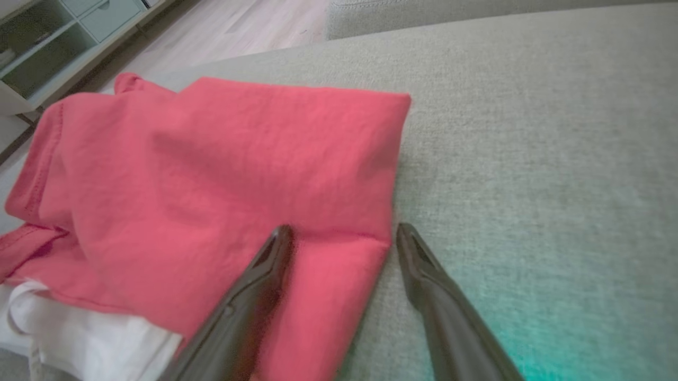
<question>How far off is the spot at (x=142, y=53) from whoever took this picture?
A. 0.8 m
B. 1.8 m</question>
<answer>B. 1.8 m</answer>
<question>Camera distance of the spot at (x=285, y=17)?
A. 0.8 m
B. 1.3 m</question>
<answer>B. 1.3 m</answer>
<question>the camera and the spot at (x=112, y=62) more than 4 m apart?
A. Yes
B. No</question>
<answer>B. No</answer>
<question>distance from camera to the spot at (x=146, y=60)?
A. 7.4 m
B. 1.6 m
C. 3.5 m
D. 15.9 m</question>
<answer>B. 1.6 m</answer>
